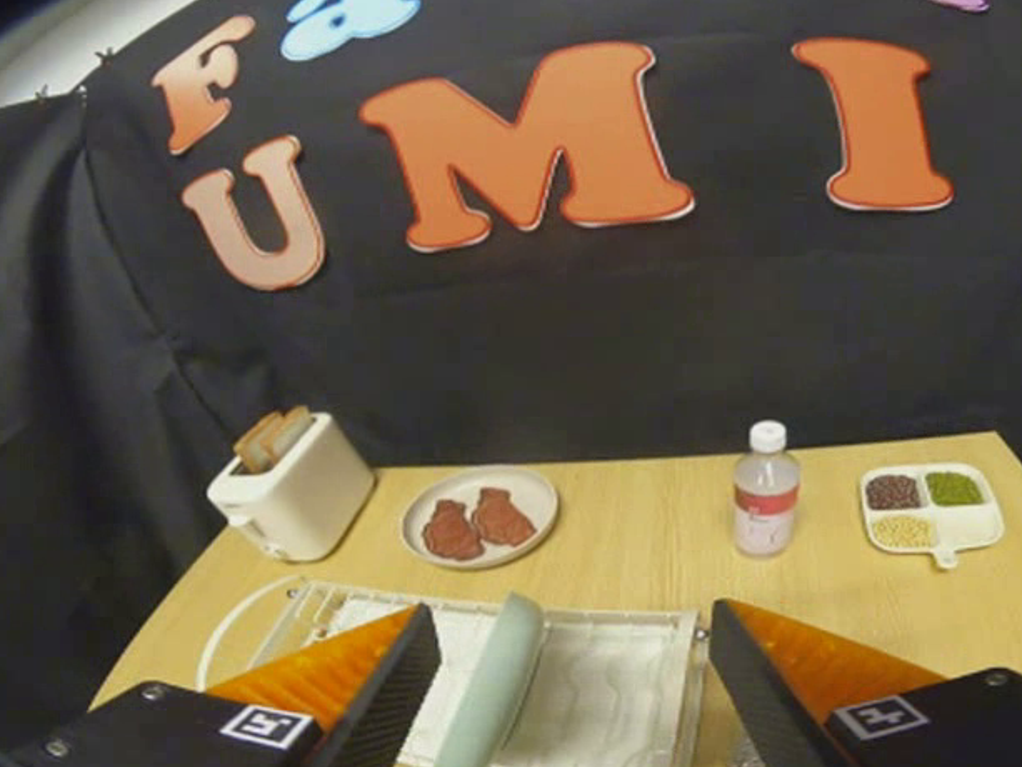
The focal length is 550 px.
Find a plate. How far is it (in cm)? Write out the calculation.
Pixel: (529, 489)
Edges: (402, 537), (557, 499)
Size in pixels = √((557 − 402)² + (537 − 499)²) = 160 px
Physical size ≈ 20.3 cm
Depth = focal length × physical size / size in pixels = 550 × 20.3 / 160 = 69.8 cm
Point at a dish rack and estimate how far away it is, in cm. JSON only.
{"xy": [596, 751], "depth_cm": 37.0}
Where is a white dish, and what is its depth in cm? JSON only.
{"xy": [966, 522], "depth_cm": 45.1}
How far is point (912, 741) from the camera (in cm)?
6.0
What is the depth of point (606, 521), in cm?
63.4
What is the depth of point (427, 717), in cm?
42.4
